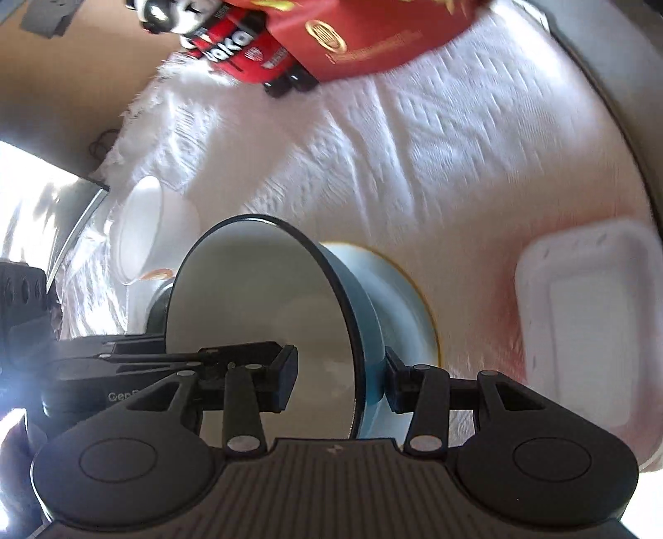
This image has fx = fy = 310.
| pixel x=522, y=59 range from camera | 197 millimetres |
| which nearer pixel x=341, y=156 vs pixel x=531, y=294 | pixel x=531, y=294 |
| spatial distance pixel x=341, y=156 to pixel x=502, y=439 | 282 millimetres |
